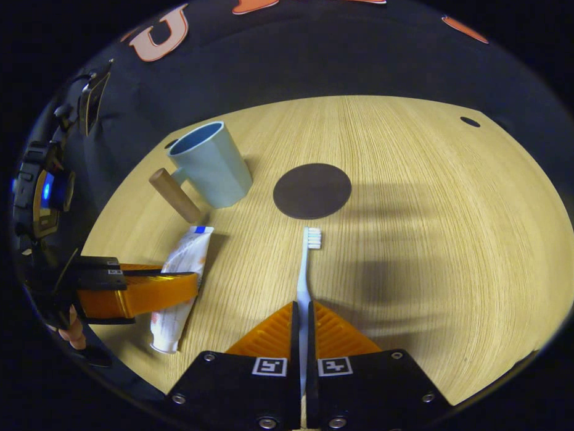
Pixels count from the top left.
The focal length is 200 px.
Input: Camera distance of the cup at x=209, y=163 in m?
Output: 0.184 meters
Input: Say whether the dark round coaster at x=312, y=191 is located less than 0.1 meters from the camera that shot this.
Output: Nope
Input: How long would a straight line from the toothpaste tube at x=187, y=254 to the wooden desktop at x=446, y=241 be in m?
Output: 0.253 meters
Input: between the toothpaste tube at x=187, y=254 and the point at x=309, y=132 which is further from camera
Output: The point at x=309, y=132
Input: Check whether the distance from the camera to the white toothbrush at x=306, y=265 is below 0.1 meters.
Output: Nope
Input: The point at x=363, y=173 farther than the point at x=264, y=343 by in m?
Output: 0.140 meters
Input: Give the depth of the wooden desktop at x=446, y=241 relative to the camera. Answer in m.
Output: 0.145 meters
